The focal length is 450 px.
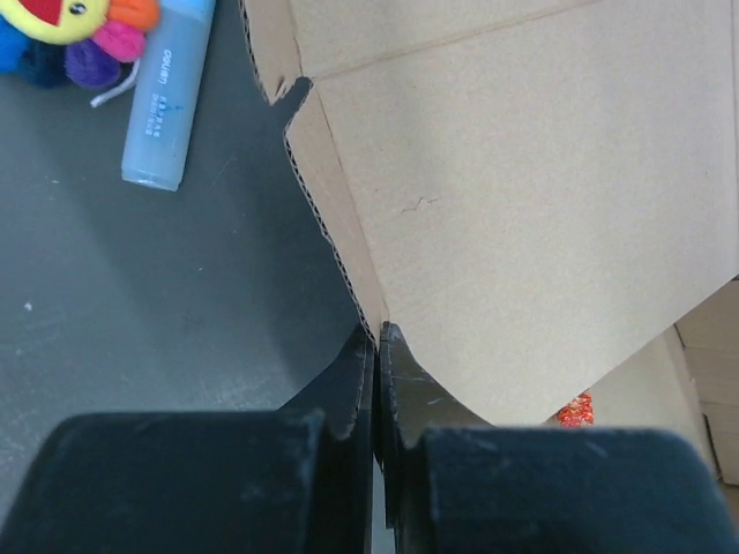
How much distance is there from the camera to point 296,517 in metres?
0.03

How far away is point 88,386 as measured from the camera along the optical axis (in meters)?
0.19

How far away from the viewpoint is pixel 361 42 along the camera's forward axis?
15.3cm

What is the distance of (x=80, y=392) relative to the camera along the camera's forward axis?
19.0cm

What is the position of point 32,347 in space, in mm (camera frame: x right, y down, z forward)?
(-140, 29, 183)

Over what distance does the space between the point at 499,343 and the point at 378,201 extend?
0.291ft

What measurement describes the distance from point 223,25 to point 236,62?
17 mm

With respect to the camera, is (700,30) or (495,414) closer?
(495,414)

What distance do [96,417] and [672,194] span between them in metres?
0.28

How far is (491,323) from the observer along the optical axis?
0.643 feet

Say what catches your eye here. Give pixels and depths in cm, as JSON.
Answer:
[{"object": "blue tube", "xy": [168, 97], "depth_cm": 18.5}, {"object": "colourful toy", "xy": [69, 35], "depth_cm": 16.8}]

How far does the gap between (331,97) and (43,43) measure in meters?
0.12

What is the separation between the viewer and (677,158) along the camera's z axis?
24.0cm

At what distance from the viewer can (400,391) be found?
89 millimetres

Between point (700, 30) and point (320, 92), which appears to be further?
point (700, 30)

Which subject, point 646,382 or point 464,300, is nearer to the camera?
point 464,300

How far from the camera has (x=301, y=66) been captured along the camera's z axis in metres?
0.14

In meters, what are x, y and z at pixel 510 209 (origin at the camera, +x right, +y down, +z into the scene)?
(0.058, -0.029, 0.193)
